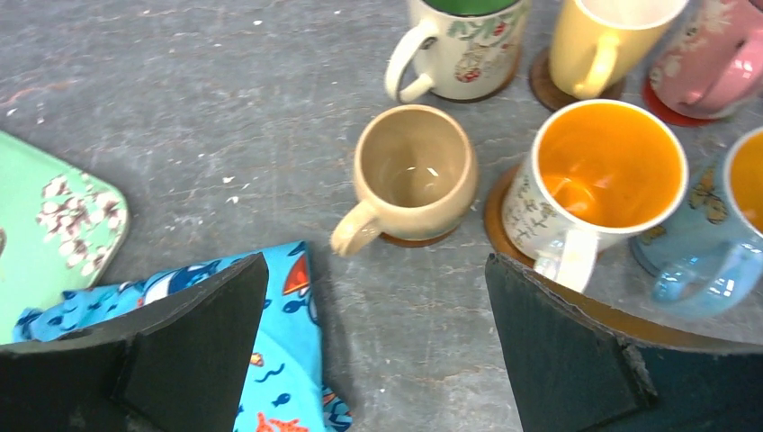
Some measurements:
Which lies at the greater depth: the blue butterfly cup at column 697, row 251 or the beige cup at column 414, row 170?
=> The beige cup
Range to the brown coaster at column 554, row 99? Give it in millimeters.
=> About 380 mm
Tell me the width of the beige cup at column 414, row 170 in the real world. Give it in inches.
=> About 3.5 in
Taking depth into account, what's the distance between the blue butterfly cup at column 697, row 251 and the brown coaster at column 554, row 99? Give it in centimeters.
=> About 18.5 cm
